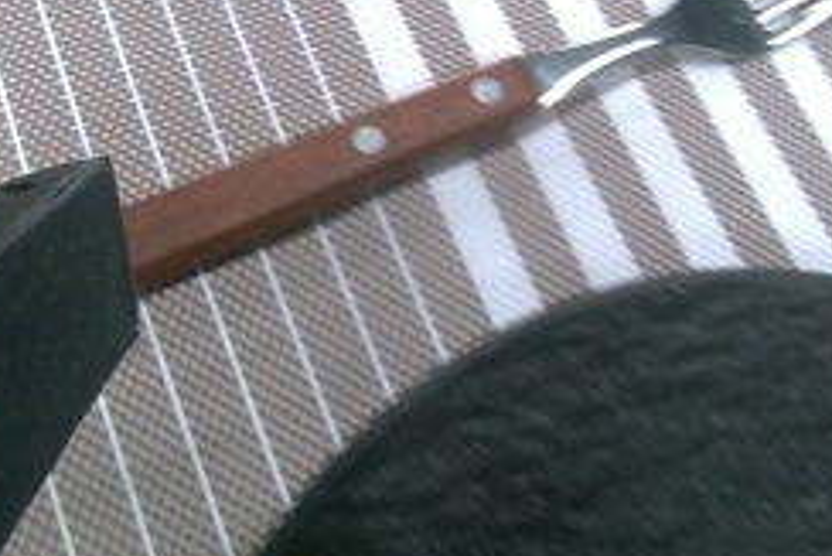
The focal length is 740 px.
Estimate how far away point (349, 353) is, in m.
0.143
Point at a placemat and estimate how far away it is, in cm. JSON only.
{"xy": [148, 5], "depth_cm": 16.0}
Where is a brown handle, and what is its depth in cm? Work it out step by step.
Pixel: (199, 223)
Edge pixels: (313, 135), (344, 204)
Size in pixels = sqrt((344 - 313)^2 + (204 - 135)^2) = 76 px
True size: about 1.4 cm
Distance = focal length * true size / size in pixels = 740 * 1.4 / 76 = 13.6 cm
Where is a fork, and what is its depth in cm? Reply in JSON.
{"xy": [748, 8], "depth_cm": 17.7}
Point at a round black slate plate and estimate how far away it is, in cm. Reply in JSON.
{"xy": [673, 482], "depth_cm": 13.2}
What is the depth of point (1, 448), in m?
0.066
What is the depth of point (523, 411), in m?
0.126
